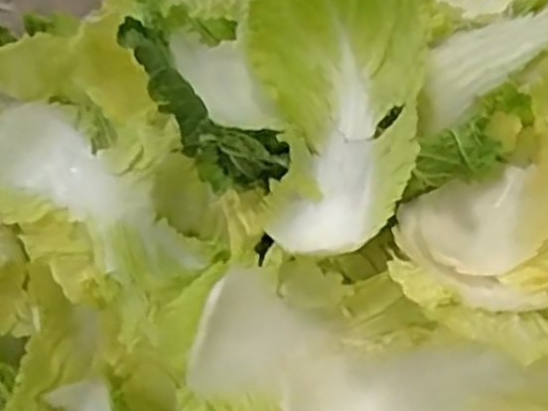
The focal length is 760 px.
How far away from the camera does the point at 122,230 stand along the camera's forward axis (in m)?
0.66

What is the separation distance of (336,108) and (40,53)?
313mm

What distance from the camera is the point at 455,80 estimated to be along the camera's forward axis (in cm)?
62.5

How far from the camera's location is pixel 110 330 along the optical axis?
2.254 feet

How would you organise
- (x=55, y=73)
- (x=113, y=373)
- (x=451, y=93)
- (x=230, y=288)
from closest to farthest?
(x=230, y=288) → (x=451, y=93) → (x=113, y=373) → (x=55, y=73)

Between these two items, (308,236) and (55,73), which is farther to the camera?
(55,73)

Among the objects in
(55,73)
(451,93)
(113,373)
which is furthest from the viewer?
(55,73)

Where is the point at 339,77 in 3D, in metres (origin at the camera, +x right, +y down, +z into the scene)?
(0.057, -0.111, 0.660)

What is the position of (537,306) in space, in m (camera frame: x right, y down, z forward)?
(0.181, 0.069, 0.514)

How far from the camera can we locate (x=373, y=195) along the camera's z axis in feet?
1.93

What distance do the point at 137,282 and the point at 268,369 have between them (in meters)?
0.14

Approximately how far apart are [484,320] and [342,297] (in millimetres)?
117

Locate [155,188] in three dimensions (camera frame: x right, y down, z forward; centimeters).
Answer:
(-10.2, -1.5, 67.4)

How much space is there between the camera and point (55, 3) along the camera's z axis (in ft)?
4.81

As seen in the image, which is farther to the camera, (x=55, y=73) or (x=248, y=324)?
(x=55, y=73)

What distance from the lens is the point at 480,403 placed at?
1.870 feet

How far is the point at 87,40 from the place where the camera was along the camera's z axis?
2.367ft

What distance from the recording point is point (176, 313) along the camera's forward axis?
577mm

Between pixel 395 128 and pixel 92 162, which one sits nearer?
pixel 395 128

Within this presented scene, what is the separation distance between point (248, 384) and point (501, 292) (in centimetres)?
19.8

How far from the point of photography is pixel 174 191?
0.70 m

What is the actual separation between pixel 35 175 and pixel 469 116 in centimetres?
40.9

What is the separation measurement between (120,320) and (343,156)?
23.3 cm
